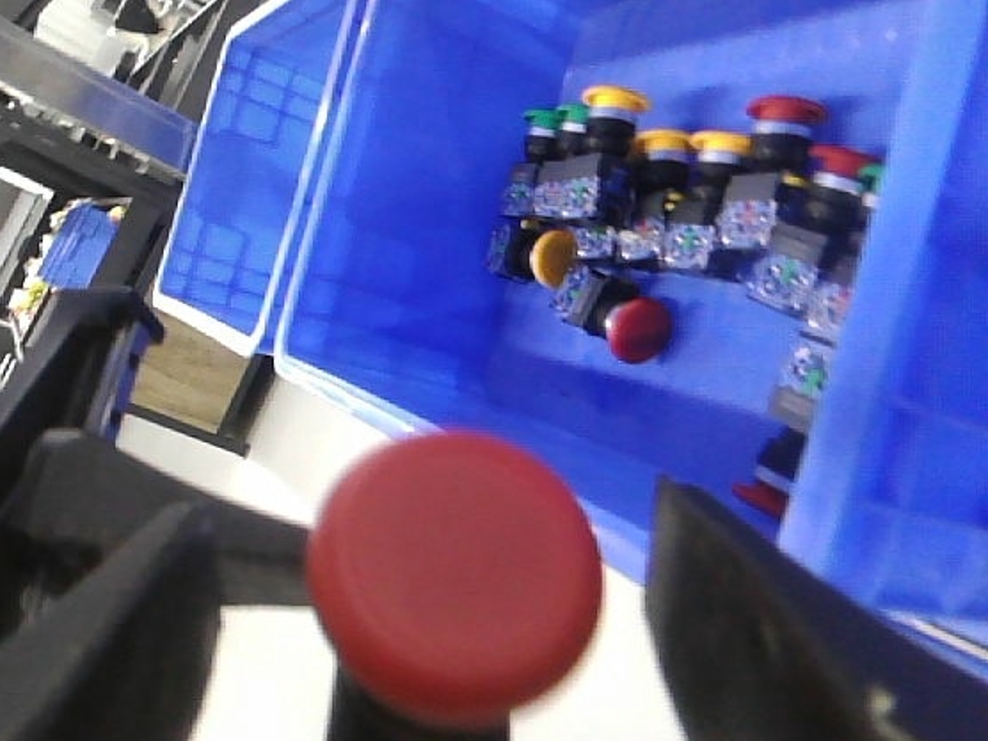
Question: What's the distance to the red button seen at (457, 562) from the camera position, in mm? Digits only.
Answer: 108

